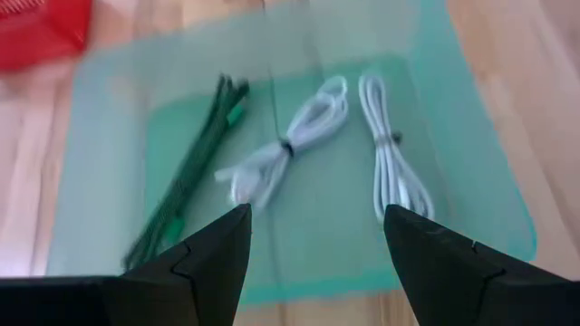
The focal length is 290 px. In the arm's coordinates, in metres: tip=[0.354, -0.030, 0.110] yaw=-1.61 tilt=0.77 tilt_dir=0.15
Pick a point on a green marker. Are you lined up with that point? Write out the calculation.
Green marker: at (195, 169)
Going straight down, the gripper lands at: (335, 250)
Offset right in the picture ≈ -0.106 m
Offset up in the picture ≈ 0.063 m
Picture right, in the arm's axes = (cos(yaw), sin(yaw)) = (cos(-1.61), sin(-1.61)) = (-0.039, -0.999)
Picture up, in the arm's axes = (-sin(yaw), cos(yaw)) = (0.999, -0.039)
Move = offset right × picture right + offset up × picture up = -0.106 × (-0.039, -0.999) + 0.063 × (0.999, -0.039) = (0.067, 0.103) m
New position = tip + move = (0.354, -0.030) + (0.067, 0.103) = (0.421, 0.073) m
Length of the move = √(0.067² + 0.103²) = 0.123 m
Lined up (within 0.02 m)? 0.123 ≥ 0.02, so no
